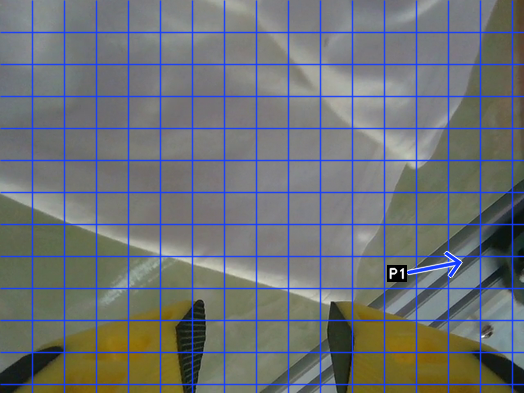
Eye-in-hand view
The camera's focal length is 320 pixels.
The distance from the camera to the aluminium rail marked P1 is 198 mm.
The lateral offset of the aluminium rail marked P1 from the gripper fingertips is 120 mm to the right.
